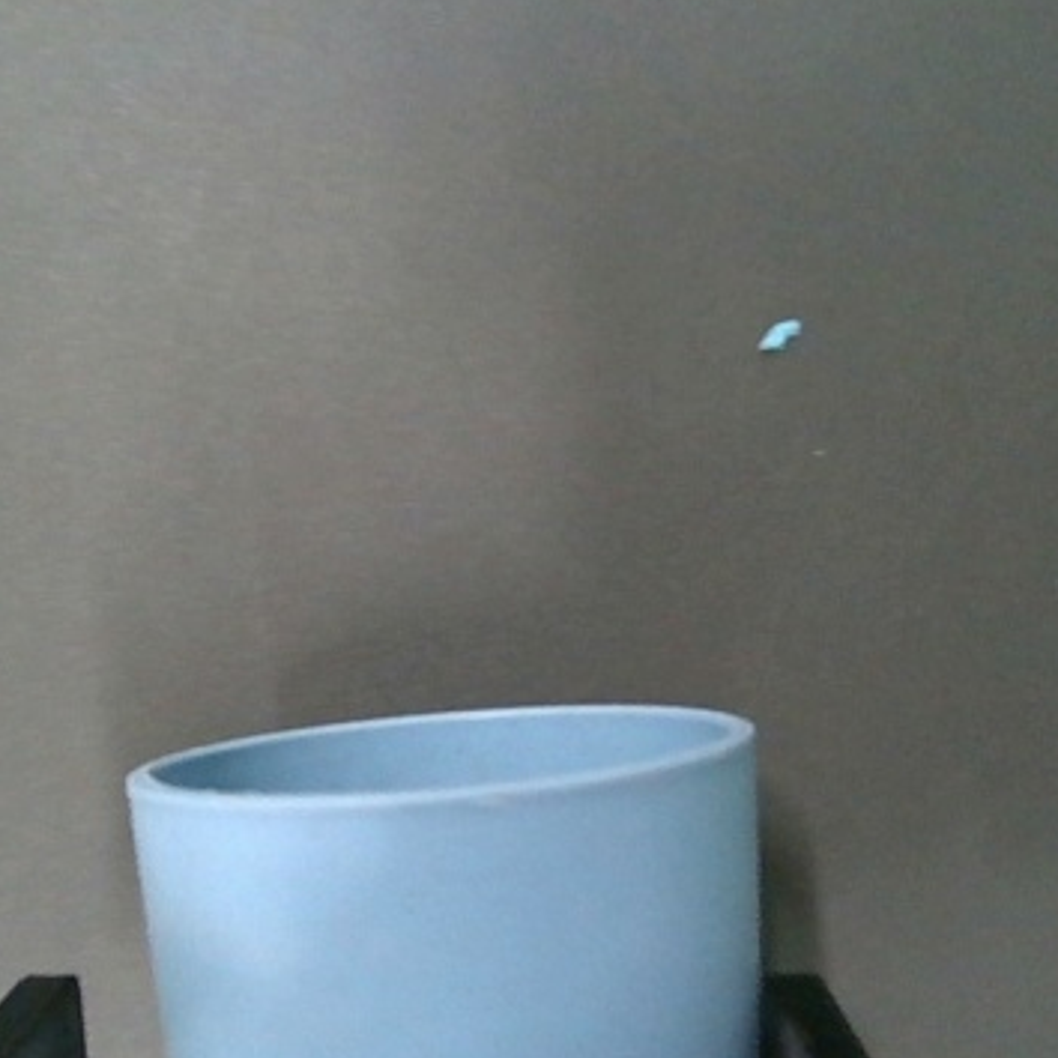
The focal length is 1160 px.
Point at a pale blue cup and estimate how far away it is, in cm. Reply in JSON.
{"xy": [458, 948], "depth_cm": 11.8}
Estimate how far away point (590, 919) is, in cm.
12.2
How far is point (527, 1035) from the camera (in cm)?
12.0
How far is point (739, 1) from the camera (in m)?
0.203
